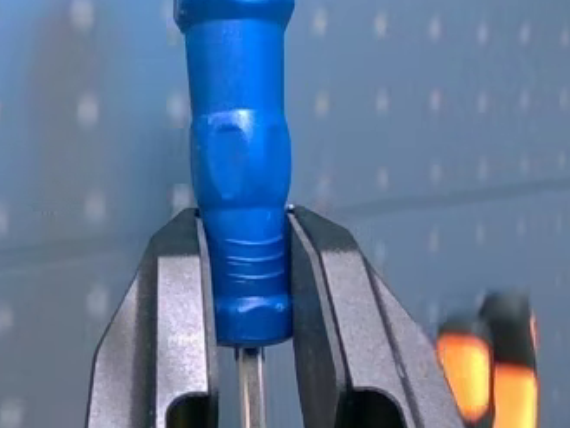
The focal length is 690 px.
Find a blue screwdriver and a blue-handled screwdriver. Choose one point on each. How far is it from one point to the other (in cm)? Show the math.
Blue screwdriver: at (236, 73), depth ≈ 11.5 cm
Blue-handled screwdriver: at (236, 125), depth ≈ 11.5 cm
Gap across the image ≈ 0.9 cm
Depth gap = 11.5 − 11.5 = 0.0 cm
Total distance = √(gap across the image² + depth gap²) = √(0.9² + 0.0²) = 0.9 cm
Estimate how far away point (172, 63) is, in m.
0.187
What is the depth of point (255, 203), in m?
0.117
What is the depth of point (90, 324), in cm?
18.1
